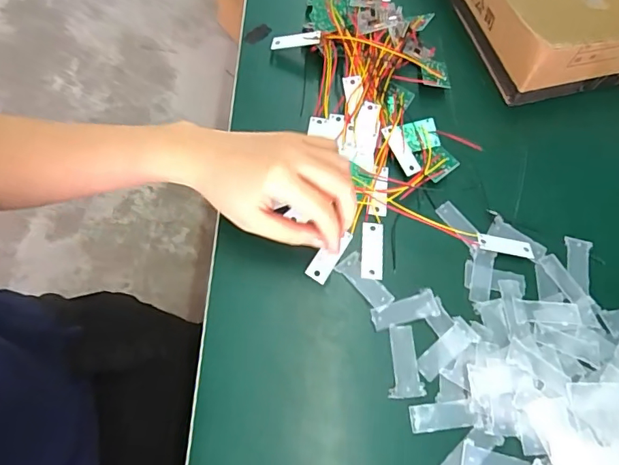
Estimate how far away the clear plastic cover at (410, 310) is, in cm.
35.6
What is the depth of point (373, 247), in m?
0.378
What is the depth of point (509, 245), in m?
0.387
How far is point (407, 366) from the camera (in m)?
0.339
